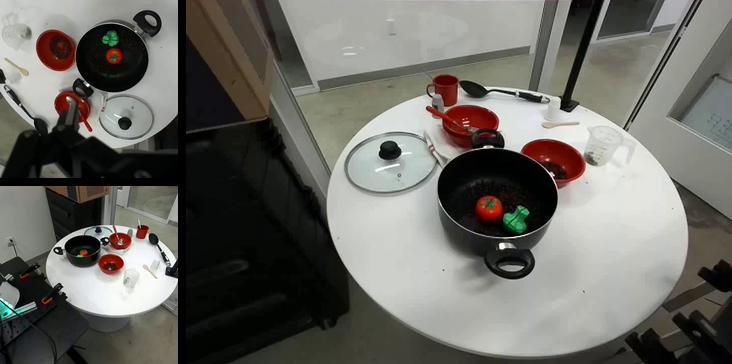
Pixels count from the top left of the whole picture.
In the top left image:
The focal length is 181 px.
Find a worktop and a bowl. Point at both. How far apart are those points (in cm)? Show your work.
Worktop: at (167, 81), depth: about 67.0 cm
Bowl: at (44, 53), depth: about 72.5 cm
Offset across the image: about 48.4 cm
Depth offset = 72.5 - 67.0 = 5.5 cm
Straight-line distance = sqrt(offset across the image^2 + depth offset^2) = sqrt(48.4^2 + 5.5^2) = 48.7 cm
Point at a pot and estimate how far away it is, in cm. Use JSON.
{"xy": [113, 78], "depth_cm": 70.6}
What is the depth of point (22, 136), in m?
0.104
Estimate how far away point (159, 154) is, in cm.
9.7
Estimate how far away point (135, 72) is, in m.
0.659
